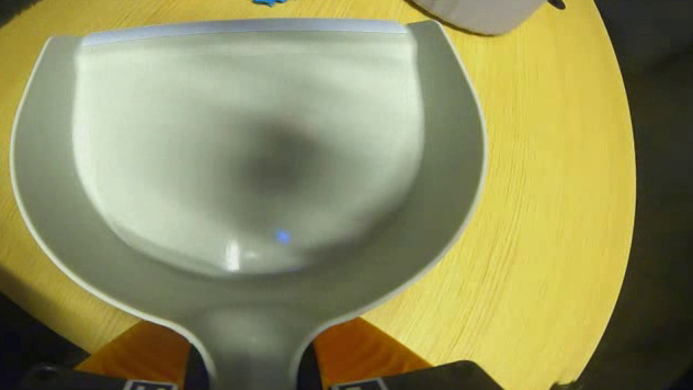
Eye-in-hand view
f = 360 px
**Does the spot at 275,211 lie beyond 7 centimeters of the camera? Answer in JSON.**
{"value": true}

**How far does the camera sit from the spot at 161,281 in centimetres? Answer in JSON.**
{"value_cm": 13.0}

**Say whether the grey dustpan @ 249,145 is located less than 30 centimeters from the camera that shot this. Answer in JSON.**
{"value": true}

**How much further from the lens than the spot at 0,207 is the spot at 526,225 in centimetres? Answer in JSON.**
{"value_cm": 10.4}

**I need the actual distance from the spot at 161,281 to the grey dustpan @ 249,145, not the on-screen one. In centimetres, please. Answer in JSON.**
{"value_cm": 8.5}

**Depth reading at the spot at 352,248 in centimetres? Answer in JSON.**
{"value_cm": 16.3}

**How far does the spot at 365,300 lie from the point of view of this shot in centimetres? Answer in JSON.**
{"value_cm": 12.6}

